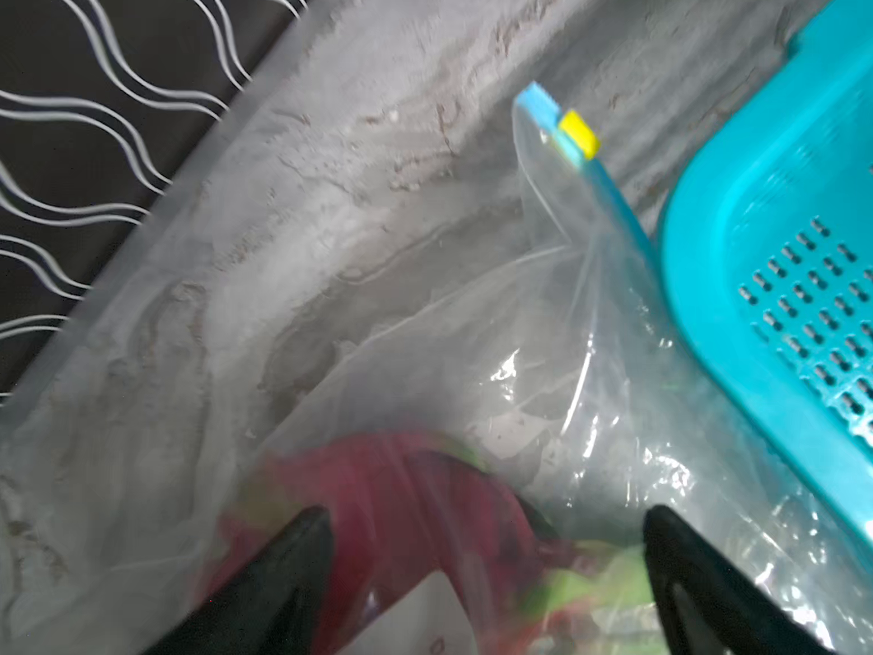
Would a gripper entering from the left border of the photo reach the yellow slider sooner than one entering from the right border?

no

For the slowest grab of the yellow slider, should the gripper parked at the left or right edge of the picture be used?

left

